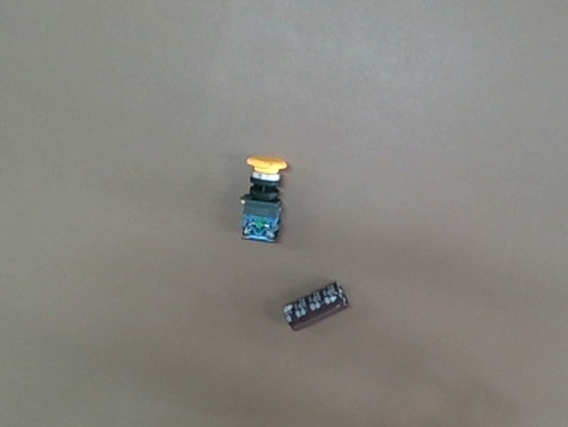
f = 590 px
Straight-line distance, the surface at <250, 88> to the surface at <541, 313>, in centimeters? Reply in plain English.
The straight-line distance between the surface at <250, 88> and the surface at <541, 313> is 37.5cm.

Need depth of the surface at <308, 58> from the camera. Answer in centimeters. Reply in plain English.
The range from the camera to the surface at <308, 58> is 57.3cm.

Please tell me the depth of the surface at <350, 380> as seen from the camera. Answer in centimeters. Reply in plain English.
The camera depth at the surface at <350, 380> is 61.8cm.

